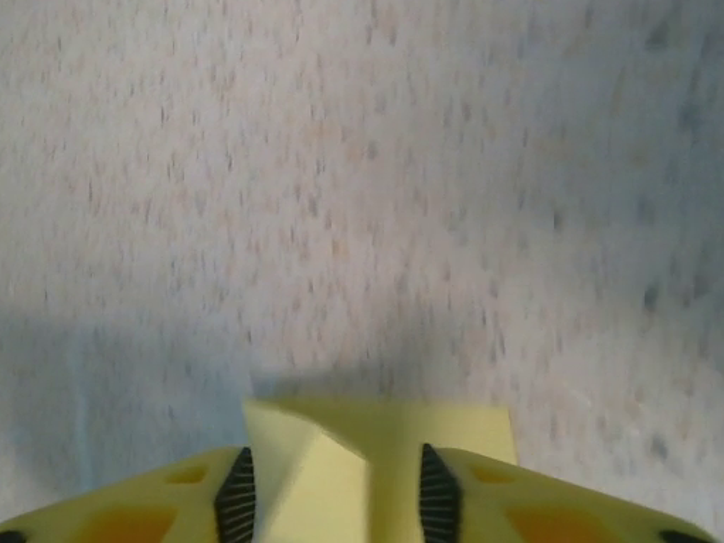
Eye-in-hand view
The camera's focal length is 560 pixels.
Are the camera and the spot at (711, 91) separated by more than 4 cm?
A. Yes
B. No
A
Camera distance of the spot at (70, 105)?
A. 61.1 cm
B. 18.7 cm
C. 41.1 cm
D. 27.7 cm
D
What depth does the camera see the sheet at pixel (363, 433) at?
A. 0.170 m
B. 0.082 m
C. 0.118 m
A
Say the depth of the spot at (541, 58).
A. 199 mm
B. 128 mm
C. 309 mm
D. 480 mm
B
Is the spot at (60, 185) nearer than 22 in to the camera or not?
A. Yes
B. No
A
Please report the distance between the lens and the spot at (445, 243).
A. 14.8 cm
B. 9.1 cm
A
